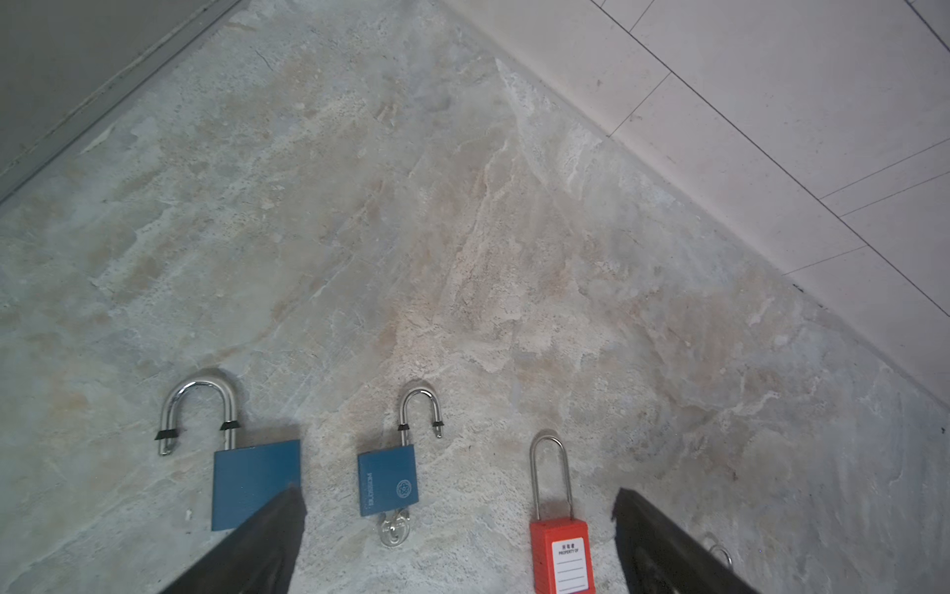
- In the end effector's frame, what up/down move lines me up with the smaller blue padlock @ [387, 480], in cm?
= down: 9.6
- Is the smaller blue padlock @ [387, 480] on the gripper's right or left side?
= left
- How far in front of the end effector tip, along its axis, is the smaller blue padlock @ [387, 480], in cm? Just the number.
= 8.6
